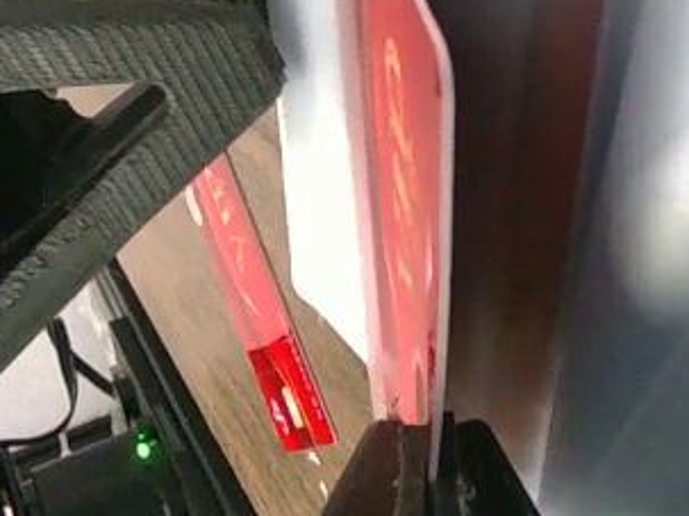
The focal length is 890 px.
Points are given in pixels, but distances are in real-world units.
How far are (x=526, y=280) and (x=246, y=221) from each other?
0.126 m

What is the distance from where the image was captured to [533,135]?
3.58 inches

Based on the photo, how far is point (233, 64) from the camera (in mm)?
121

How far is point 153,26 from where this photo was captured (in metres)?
0.116

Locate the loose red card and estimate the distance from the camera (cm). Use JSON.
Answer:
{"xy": [287, 392], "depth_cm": 23.5}

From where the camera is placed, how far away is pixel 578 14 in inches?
3.04

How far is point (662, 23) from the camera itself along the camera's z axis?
66 mm

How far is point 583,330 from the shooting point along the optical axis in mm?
95

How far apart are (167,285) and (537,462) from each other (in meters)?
0.258

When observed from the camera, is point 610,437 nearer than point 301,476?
Yes

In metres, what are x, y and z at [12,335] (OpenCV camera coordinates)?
(-0.049, 0.011, 0.139)

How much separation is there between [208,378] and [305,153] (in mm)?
215

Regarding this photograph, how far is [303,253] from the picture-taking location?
0.158 meters

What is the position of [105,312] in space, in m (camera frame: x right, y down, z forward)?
(-0.137, 0.030, 0.531)

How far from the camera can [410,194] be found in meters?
0.095

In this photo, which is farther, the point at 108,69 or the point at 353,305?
the point at 353,305

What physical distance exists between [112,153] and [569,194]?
72 millimetres

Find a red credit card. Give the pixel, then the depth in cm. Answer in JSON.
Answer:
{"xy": [401, 178], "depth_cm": 9.8}

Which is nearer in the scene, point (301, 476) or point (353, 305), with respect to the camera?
point (353, 305)
